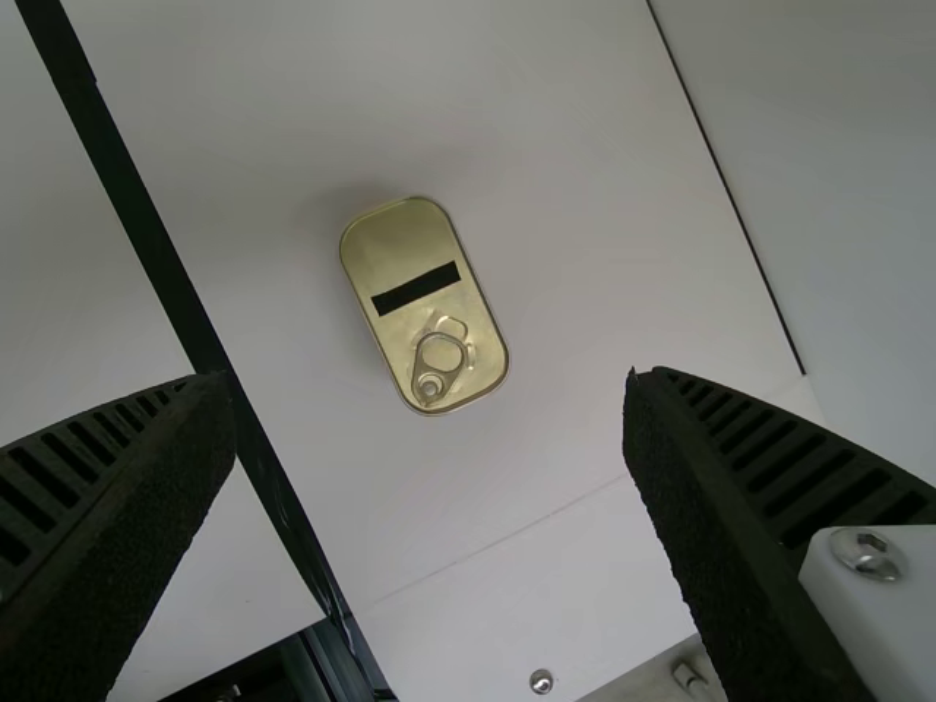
**Question:** What's the physical length of the tin located at (421, 306)? (Unit: millimetres) Roughly is fine. Leave out the unit.
**Answer:** 100

**Question:** I'd like to know the width of the tin located at (421, 306). (Unit: millimetres) Roughly is fine. Leave out the unit.
**Answer:** 55

**Question:** How far does the tin located at (421, 306) lie from the point of view of this shot? (Unit: millimetres) Roughly is fine. Leave out the unit.
**Answer:** 272

